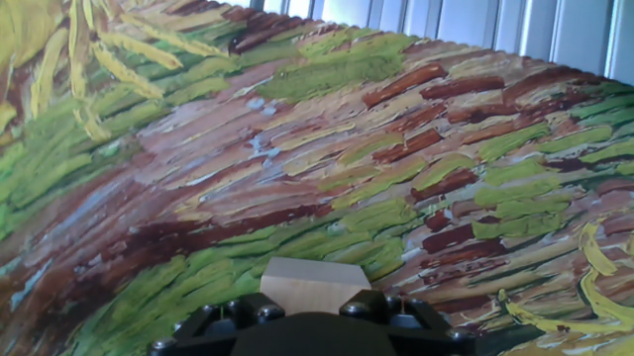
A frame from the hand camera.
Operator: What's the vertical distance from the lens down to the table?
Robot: approximately 30.2 centimetres
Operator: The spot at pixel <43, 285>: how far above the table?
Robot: approximately 0.0 centimetres
